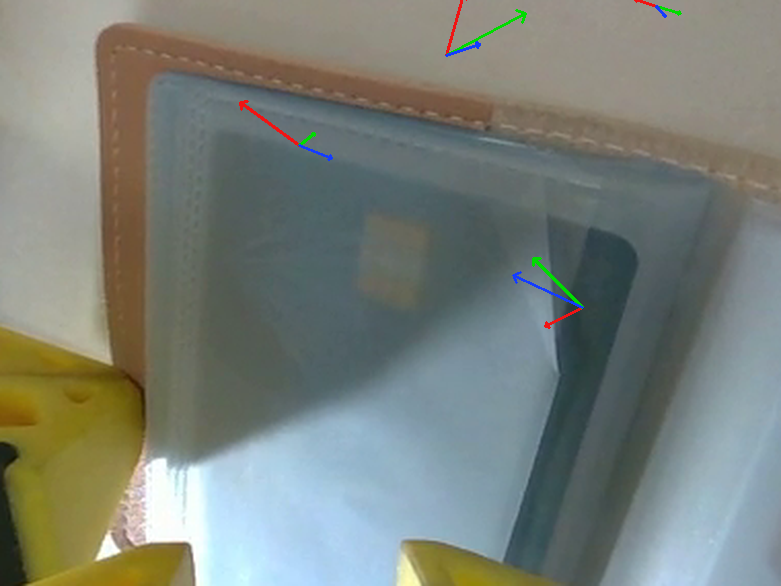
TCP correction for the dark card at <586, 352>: Right 3 centimetres, up 3 centimetres
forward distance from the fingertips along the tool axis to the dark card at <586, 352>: 1 centimetre
